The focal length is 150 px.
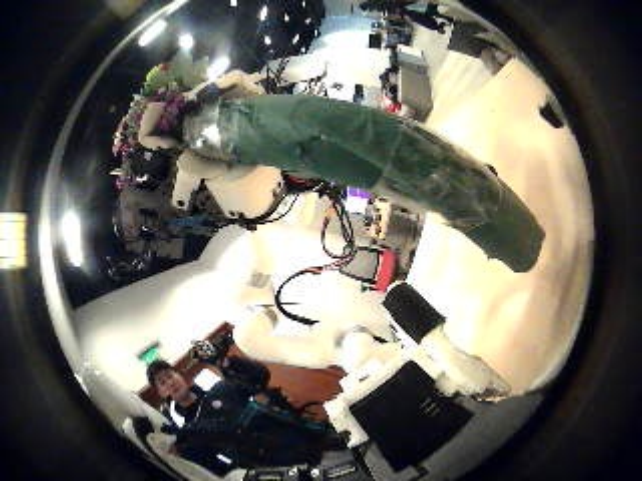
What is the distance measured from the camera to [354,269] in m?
1.944

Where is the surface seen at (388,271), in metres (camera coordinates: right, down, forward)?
(0.827, 0.399, 1.638)

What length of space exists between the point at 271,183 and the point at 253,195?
0.063 ft

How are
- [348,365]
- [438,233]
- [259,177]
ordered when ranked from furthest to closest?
1. [438,233]
2. [348,365]
3. [259,177]

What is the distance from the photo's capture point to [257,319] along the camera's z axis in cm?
39.0

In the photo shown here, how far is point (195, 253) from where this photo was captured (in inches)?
105.34

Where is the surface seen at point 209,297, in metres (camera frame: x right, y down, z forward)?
(-1.558, 0.883, 1.834)

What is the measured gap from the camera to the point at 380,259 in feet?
6.111

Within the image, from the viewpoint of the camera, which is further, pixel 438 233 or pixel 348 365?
pixel 438 233

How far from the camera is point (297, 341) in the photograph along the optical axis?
0.380 m

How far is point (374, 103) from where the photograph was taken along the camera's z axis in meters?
2.740

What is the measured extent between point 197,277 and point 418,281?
300.6cm

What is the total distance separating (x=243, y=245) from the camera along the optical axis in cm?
276.9

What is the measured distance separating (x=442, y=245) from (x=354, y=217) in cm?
211.4

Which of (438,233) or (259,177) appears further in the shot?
(438,233)

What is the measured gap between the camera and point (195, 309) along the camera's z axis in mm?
1529

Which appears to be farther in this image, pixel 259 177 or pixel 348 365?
pixel 348 365

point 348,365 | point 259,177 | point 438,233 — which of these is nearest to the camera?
point 259,177

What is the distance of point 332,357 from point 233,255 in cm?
279.7

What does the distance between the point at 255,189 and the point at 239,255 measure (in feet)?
9.471

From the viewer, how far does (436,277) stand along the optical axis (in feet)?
1.432

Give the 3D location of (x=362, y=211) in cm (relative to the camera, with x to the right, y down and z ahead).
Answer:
(63.0, -35.6, 204.3)

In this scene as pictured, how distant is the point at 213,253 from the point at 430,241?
3347 mm
